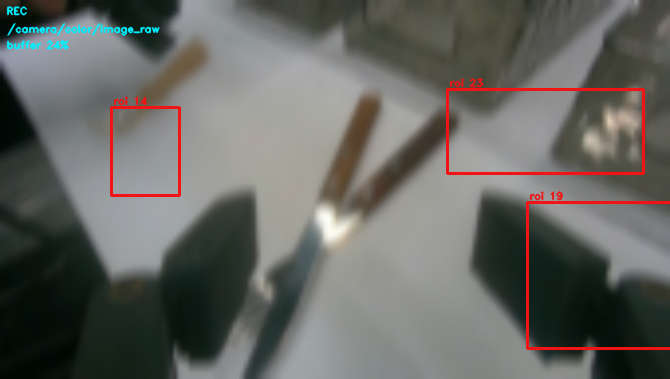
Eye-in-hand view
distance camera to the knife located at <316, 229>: 194 mm
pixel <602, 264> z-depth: 64 mm
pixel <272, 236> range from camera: 204 mm
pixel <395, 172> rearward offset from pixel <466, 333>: 49 mm
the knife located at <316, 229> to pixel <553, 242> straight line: 136 mm
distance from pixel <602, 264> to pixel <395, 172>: 147 mm
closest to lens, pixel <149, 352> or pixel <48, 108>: Pixel <149, 352>
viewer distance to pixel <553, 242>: 70 mm
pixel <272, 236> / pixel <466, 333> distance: 115 mm
